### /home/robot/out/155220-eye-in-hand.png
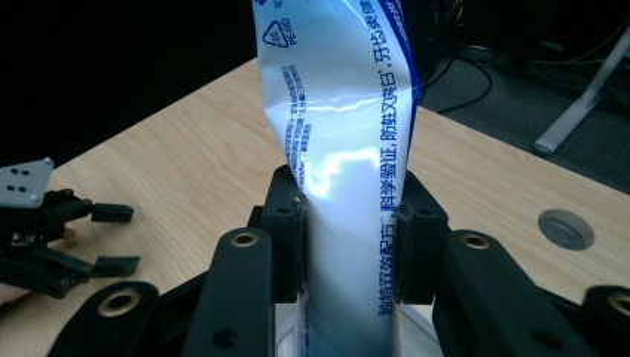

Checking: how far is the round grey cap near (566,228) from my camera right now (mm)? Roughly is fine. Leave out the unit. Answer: 337
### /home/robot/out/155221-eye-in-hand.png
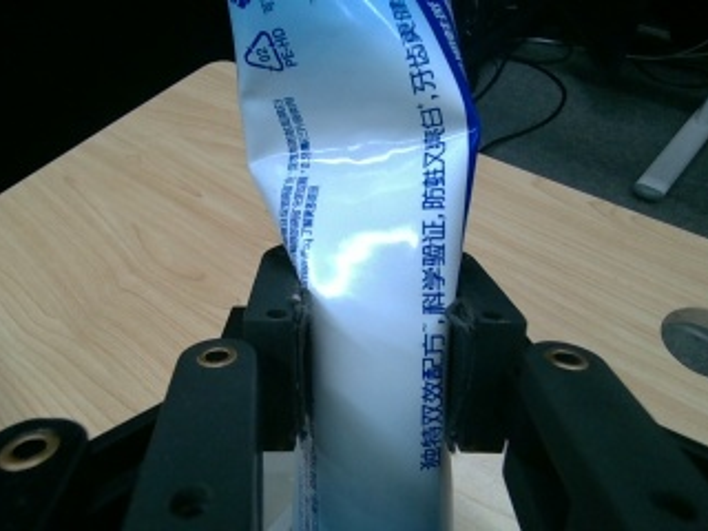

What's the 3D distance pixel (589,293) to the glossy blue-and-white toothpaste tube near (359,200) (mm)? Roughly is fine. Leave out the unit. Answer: 294
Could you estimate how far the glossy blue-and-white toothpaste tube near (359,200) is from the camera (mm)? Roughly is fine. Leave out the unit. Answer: 77
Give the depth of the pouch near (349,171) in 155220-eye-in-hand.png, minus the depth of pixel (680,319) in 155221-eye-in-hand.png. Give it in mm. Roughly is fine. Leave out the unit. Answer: -240
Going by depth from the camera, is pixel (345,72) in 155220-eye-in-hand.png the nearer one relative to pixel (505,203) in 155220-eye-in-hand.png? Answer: yes
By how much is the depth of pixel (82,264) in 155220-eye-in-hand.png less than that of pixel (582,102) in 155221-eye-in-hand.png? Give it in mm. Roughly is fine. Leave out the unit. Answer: 1243
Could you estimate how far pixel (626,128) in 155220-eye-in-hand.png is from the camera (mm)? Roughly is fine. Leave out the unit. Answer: 1307
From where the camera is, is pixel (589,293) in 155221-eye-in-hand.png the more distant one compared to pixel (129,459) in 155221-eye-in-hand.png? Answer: yes
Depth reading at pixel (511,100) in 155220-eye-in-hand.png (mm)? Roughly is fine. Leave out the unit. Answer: 1466
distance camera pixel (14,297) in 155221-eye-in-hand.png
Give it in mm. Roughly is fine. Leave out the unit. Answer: 355
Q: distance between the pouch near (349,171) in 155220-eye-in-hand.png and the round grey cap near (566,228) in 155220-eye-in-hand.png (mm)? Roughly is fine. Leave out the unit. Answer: 369
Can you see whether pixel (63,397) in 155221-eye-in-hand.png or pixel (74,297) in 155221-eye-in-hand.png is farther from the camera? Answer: pixel (74,297) in 155221-eye-in-hand.png
